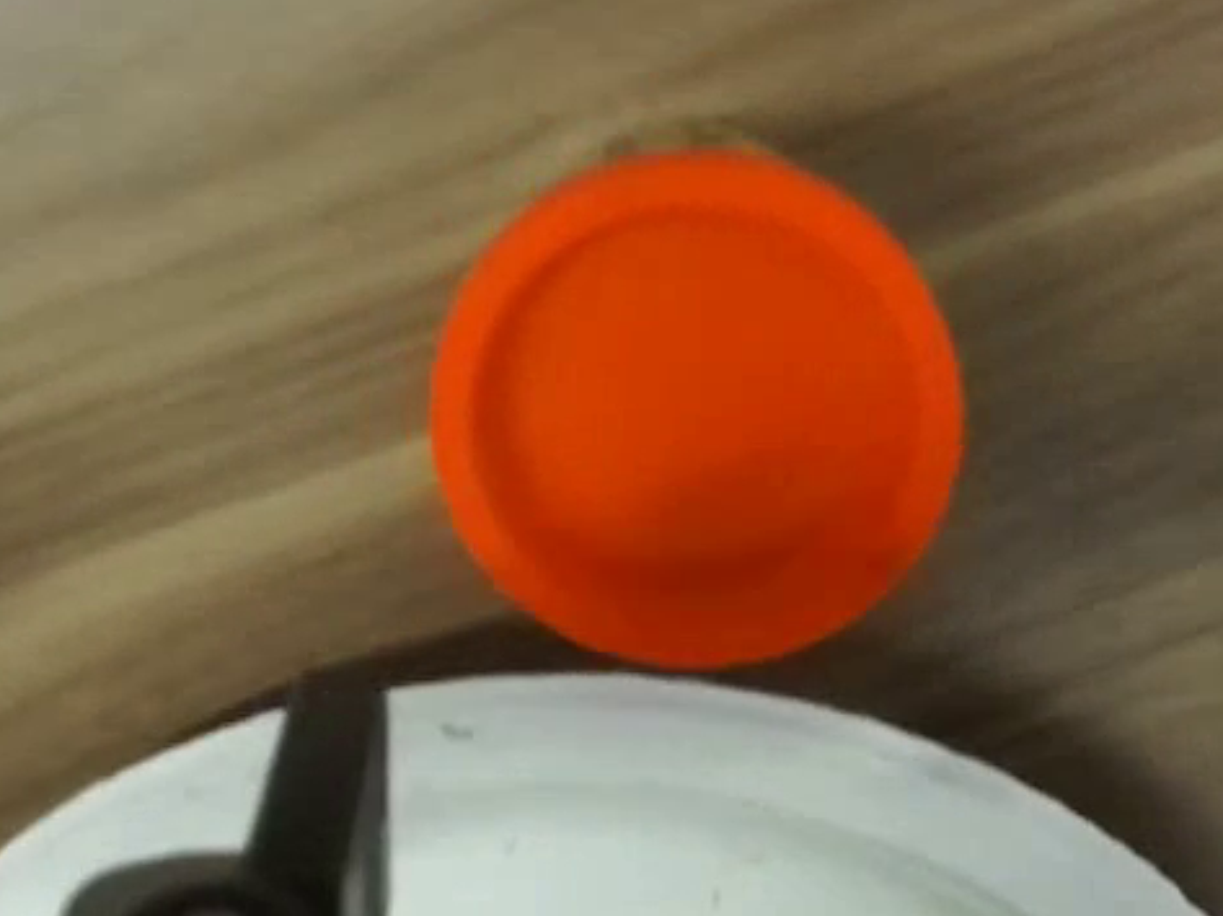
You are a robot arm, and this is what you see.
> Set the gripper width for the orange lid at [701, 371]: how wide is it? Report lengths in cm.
5.0 cm.
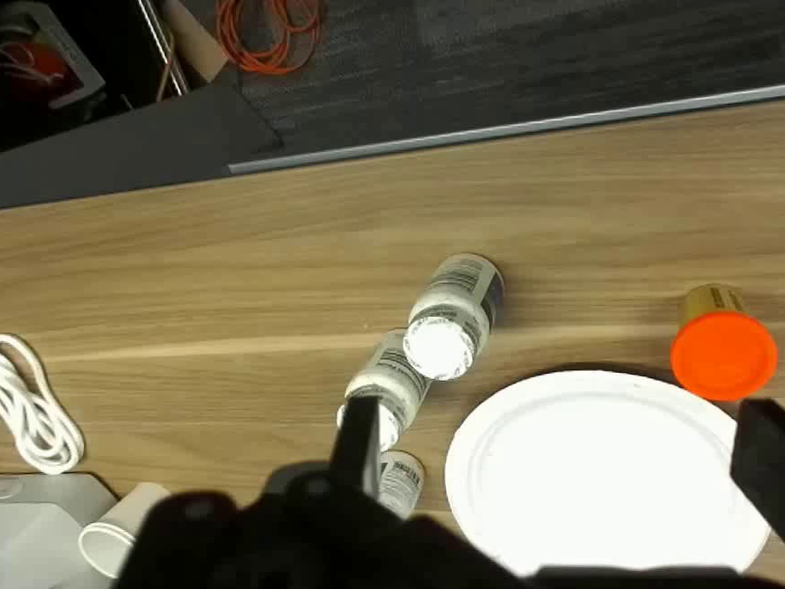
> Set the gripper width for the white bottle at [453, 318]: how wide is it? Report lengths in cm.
4.5 cm.
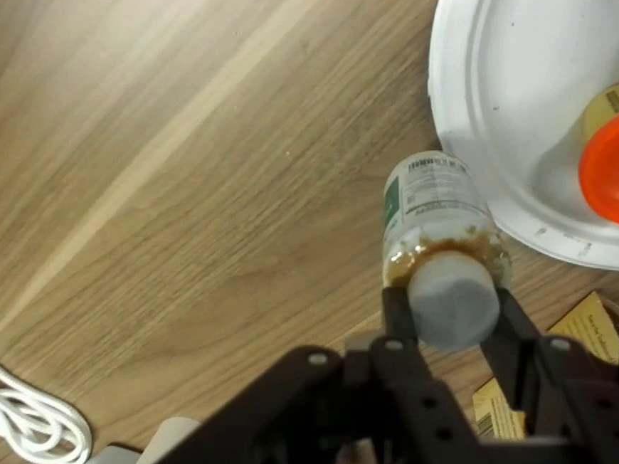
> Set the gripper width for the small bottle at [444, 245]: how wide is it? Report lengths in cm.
4.0 cm.
